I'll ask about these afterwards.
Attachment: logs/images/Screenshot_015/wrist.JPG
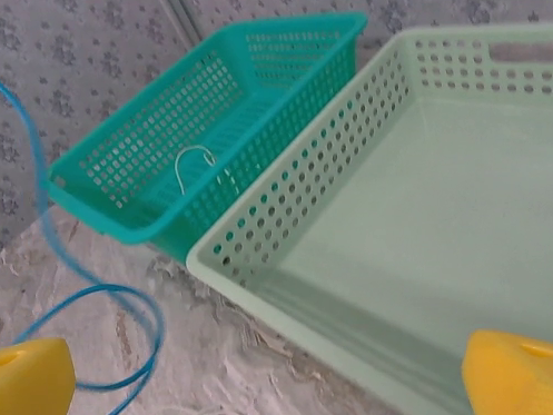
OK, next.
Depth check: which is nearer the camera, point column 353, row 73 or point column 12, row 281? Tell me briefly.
point column 353, row 73
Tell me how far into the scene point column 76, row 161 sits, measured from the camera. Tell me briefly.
51.6 cm or so.
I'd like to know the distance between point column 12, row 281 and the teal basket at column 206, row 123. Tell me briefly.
Roughly 33.5 cm.
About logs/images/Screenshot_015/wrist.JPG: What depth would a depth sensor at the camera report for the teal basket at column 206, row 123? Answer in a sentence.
The camera is 62.1 cm from the teal basket at column 206, row 123.
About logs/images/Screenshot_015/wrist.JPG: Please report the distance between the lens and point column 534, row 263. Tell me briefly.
Roughly 31.0 cm.
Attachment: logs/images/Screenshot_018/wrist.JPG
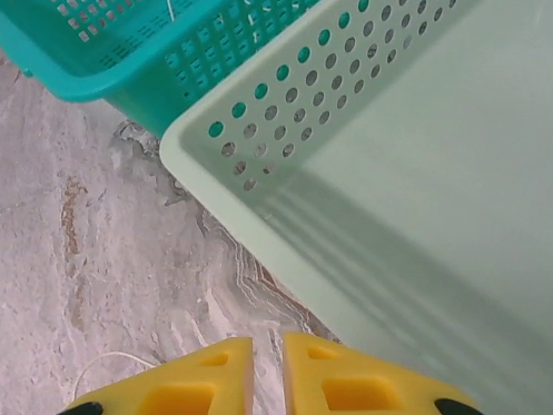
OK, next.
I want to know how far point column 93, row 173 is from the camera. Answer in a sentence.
The camera is 31.5 cm from point column 93, row 173.
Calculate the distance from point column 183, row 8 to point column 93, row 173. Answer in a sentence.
I get 18.6 cm.
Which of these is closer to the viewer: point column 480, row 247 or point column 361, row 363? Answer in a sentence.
Point column 361, row 363 is in front.
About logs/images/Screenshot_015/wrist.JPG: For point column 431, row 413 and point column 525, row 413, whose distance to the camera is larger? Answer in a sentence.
Point column 431, row 413 is farther.
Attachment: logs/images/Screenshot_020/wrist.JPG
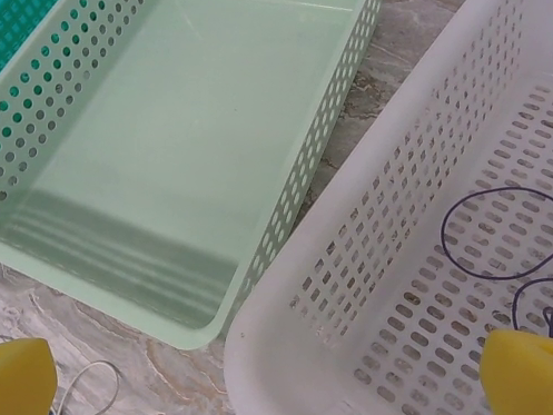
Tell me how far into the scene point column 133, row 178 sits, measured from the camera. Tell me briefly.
Looks like 36.0 cm.
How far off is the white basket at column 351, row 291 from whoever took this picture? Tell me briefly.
Maybe 25.0 cm.
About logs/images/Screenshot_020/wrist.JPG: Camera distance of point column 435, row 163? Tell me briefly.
Looks like 27.4 cm.
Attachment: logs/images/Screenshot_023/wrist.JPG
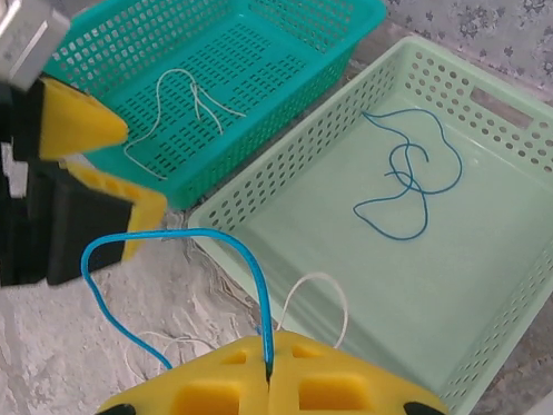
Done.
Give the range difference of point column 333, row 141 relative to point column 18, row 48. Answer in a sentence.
Depth difference is 31.1 cm.
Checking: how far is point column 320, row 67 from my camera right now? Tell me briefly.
42.9 cm or so.
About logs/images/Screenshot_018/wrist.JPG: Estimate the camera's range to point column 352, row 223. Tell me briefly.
About 23.4 cm.
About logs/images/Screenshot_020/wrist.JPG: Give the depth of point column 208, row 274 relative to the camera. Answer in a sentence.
I'd estimate 31.2 cm.
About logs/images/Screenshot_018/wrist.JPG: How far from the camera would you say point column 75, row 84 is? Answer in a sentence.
It's roughly 19.2 cm from the lens.
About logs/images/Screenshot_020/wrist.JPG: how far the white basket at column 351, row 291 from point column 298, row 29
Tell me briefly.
Roughly 26.0 cm.
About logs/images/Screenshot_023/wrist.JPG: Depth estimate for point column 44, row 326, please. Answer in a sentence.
I'd estimate 41.4 cm.
